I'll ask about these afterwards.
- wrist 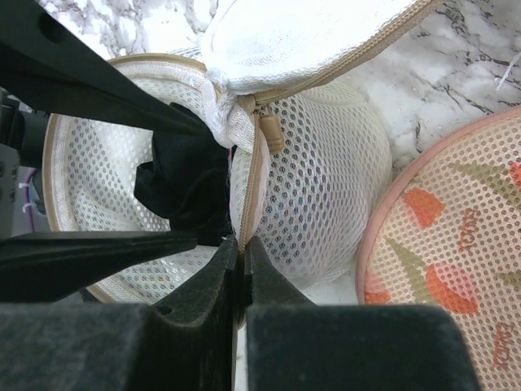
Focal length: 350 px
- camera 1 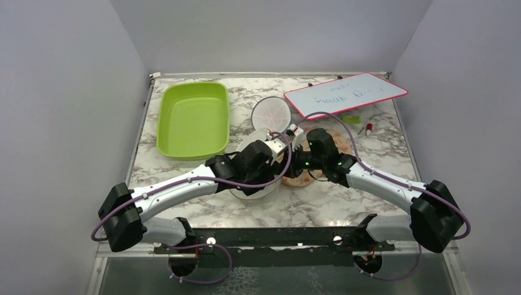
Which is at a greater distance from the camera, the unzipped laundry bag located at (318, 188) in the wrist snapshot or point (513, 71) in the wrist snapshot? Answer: point (513, 71) in the wrist snapshot
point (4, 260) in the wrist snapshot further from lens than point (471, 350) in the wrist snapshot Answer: no
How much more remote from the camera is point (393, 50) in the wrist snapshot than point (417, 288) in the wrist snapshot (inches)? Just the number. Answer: 2.1
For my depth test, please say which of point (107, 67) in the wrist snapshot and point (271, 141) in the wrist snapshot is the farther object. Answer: point (271, 141) in the wrist snapshot
